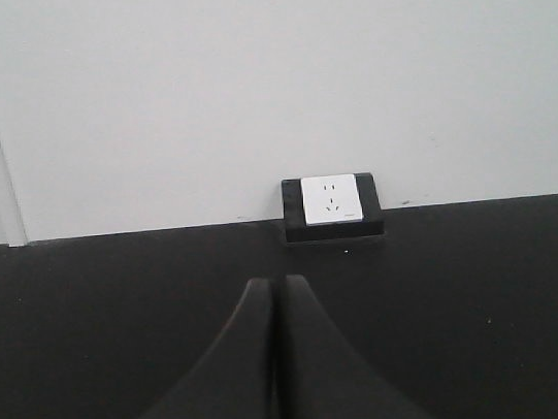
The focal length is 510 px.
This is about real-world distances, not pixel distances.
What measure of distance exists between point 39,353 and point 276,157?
42.4 centimetres

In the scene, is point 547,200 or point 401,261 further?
point 547,200

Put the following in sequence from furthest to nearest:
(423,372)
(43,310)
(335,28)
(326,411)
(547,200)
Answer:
(547,200)
(335,28)
(43,310)
(423,372)
(326,411)

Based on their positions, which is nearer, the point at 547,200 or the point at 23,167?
the point at 23,167

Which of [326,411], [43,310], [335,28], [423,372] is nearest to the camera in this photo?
[326,411]

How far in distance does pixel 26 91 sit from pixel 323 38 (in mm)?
435

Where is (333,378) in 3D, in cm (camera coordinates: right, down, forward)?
(0.8, 2.5, 7.7)

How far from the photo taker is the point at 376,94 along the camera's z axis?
0.764 m

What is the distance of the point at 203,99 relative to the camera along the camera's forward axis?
75.2 centimetres

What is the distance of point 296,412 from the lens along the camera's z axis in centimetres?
8.3

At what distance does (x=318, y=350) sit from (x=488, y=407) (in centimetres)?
43.3

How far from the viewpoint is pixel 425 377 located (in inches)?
19.32

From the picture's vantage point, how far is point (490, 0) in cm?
71.3

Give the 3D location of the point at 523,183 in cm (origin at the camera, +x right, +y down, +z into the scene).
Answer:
(39.9, -4.4, 83.8)

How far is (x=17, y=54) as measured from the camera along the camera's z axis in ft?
2.307

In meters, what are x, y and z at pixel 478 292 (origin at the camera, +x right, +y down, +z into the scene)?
(0.234, 0.097, 0.609)

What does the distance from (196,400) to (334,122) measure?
73.4 cm

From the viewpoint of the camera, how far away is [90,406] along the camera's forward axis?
1.597ft

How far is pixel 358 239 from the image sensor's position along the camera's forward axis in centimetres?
75.3

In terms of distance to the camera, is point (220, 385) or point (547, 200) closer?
point (220, 385)

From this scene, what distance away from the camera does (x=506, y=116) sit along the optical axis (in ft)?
2.586

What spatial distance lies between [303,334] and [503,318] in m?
0.537

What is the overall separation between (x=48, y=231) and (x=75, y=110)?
207 mm
